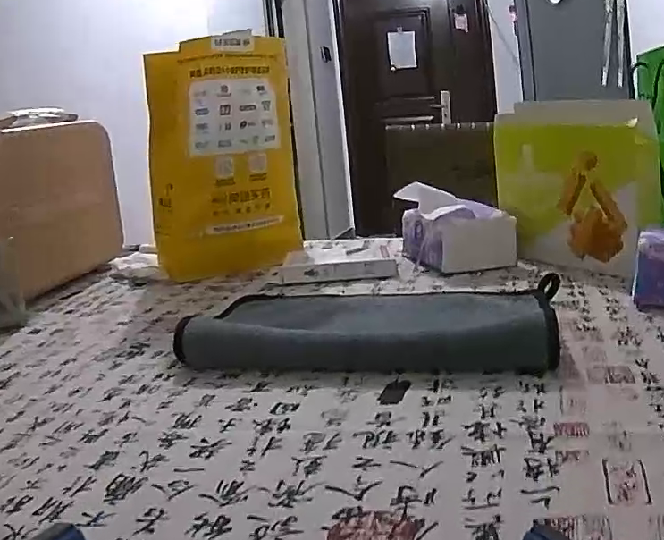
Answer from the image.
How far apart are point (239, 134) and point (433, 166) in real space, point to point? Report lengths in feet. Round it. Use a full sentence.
The actual distance between point (239, 134) and point (433, 166) is close to 3 feet.
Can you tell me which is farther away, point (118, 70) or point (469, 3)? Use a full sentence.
Of point (118, 70) and point (469, 3), the camera is farther from point (469, 3).
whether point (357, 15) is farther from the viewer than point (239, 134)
yes
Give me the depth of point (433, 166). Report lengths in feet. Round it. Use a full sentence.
As far as I can tell, point (433, 166) is 5 feet from the camera.
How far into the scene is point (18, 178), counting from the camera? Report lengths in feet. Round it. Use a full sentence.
The camera is separated from point (18, 178) by 3 feet.
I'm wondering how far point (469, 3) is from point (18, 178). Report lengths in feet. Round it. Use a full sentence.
The direct distance between point (18, 178) and point (469, 3) works out to 16 feet.
